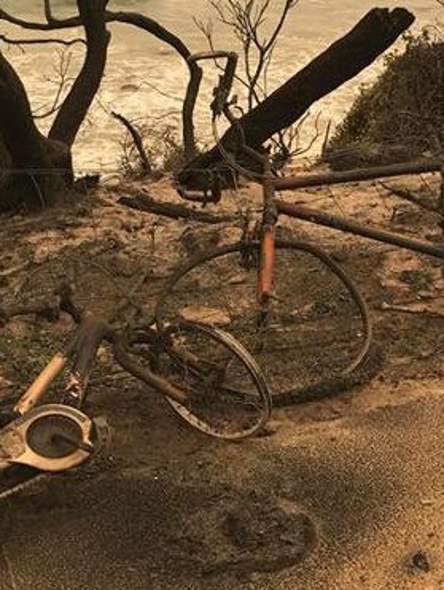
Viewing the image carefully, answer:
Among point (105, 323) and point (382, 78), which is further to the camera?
point (382, 78)

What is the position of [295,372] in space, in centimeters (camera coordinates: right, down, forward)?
(39, 41, 458)

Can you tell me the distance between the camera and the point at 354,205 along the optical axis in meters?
7.15

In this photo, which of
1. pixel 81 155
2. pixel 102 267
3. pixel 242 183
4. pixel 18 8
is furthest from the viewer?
pixel 18 8

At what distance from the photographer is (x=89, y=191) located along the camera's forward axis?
24.1ft

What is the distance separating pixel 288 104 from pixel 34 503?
12.9 feet

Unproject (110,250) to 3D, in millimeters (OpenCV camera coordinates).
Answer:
(-827, -336, 6264)

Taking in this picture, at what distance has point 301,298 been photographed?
17.5 feet

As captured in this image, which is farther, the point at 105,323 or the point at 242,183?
the point at 242,183

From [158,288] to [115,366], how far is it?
3.01 ft

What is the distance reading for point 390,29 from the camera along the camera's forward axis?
5.73m

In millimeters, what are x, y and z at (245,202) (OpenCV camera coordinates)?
(194, -757, 6860)

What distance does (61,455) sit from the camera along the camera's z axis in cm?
334

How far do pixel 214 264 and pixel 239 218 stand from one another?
41cm

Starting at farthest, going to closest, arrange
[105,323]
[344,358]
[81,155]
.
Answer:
[81,155], [344,358], [105,323]

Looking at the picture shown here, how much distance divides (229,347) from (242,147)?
133cm

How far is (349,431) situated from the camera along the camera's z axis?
4.14 metres

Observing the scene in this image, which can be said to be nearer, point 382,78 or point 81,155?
point 382,78

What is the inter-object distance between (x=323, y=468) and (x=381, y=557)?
57 centimetres

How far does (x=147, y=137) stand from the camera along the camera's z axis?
1803 cm

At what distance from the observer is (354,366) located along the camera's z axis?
4465 mm

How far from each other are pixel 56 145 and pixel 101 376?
3525 millimetres

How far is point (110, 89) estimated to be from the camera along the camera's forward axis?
87.9ft
